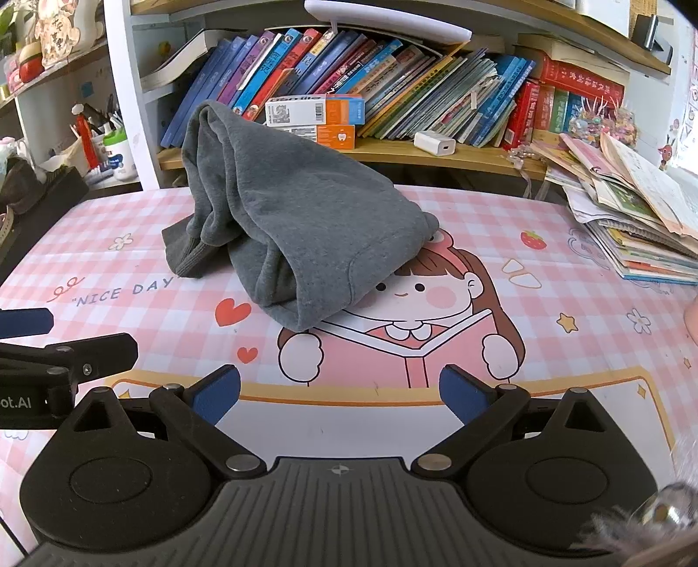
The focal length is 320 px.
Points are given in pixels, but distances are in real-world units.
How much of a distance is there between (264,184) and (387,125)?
30.9cm

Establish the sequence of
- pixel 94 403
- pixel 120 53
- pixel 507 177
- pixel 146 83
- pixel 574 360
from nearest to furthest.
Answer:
pixel 94 403 → pixel 574 360 → pixel 120 53 → pixel 146 83 → pixel 507 177

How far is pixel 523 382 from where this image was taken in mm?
220

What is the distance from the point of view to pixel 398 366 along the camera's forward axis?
23.8 cm

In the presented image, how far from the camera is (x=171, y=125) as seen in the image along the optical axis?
48.3 centimetres

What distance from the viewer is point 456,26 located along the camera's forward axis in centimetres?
28.4

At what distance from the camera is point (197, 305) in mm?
285

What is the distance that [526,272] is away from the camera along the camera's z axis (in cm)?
31.4

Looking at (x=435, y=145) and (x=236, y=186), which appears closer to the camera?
(x=236, y=186)

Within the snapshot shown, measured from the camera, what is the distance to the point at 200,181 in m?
0.291

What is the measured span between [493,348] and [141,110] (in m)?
0.564

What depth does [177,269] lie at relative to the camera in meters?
0.301

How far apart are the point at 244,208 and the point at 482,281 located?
9.35 inches

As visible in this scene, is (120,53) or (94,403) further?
(120,53)

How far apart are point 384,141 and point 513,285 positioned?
31.8cm

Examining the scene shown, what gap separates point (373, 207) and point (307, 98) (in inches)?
9.53

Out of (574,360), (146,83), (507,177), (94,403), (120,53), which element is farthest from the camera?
(507,177)

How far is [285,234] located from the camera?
0.242 meters

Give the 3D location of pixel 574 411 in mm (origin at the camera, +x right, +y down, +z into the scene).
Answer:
(63, 32, 65)

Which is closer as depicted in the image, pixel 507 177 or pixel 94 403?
pixel 94 403

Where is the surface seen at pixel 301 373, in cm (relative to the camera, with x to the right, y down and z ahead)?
(-2.7, 6.1, 23.5)

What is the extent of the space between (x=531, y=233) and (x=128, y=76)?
2.046 ft

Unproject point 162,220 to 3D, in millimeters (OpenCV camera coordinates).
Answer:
(-245, -98, 404)
